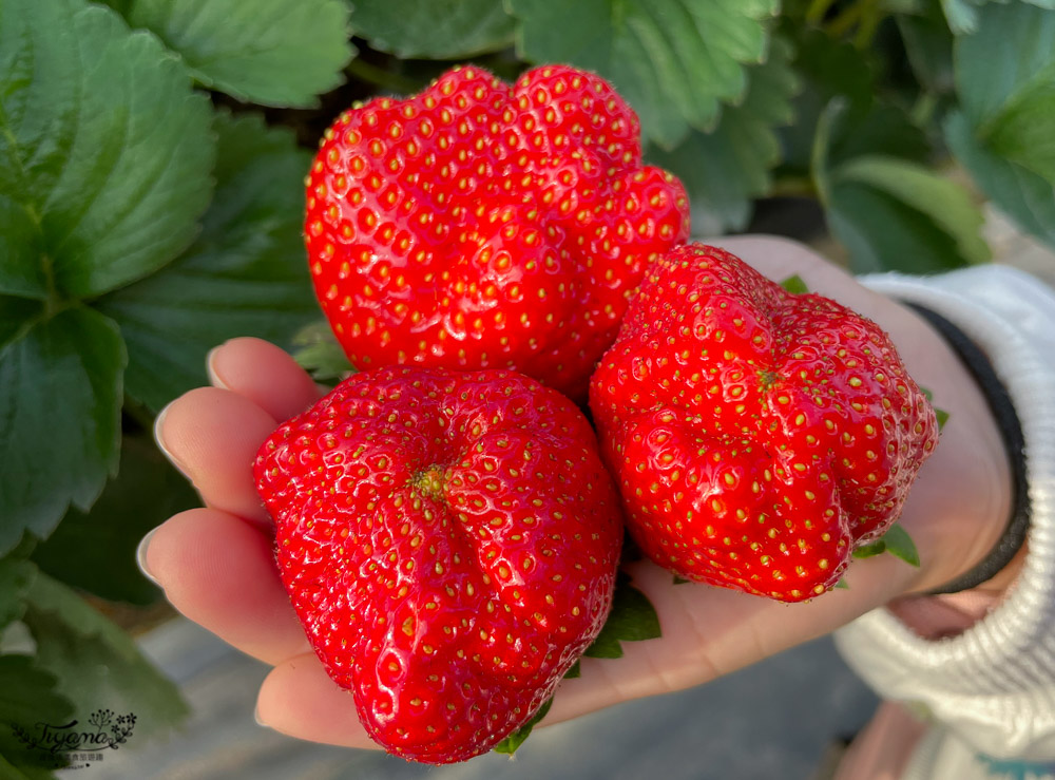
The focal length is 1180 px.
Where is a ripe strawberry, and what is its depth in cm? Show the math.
Position in the image: (444, 547)
Edges: (406, 369), (485, 749)
Apparent size = sqrt((485 - 406)**2 + (749 - 369)**2) = 388 px
Physical size ~ 7.0 cm
Depth = focal length * physical size / apparent size = 1180 * 7.0 / 388 = 21.3 cm
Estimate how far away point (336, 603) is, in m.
0.211
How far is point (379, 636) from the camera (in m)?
0.205
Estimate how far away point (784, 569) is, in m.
0.212
